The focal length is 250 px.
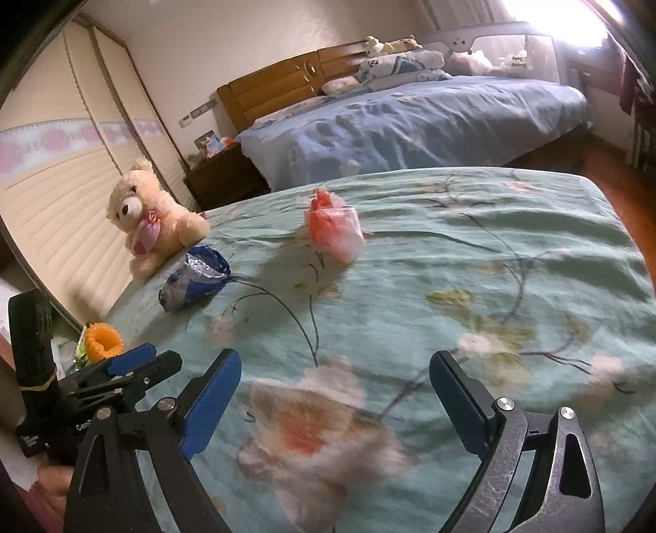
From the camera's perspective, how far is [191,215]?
0.37 m

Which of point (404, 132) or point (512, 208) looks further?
point (404, 132)

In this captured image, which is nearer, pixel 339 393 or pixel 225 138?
pixel 339 393

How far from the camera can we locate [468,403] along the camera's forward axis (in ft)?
0.23

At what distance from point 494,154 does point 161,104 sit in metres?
2.28

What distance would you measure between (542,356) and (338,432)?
4.53 inches

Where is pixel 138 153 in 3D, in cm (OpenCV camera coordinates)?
(-108.6, -71.9, 95.5)

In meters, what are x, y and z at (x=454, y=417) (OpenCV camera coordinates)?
(0.046, 0.051, 0.078)

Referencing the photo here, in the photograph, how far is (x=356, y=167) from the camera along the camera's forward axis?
383 mm

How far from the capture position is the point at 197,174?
1604 millimetres

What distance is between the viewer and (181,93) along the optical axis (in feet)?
4.34

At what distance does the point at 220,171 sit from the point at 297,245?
71.82 inches

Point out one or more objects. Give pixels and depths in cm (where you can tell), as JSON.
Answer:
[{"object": "bedspread", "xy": [472, 267], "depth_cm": 15.5}, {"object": "red bag", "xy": [334, 226], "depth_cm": 17.3}, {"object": "wooden floor", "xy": [620, 186]}, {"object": "wrapper", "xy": [195, 279], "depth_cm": 21.7}]

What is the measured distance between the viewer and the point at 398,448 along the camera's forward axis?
0.10 meters

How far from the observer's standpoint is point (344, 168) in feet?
1.25

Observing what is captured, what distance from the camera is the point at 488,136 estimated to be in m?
0.44

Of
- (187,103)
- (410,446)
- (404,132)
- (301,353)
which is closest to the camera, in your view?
(410,446)

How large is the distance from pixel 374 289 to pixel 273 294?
0.288ft
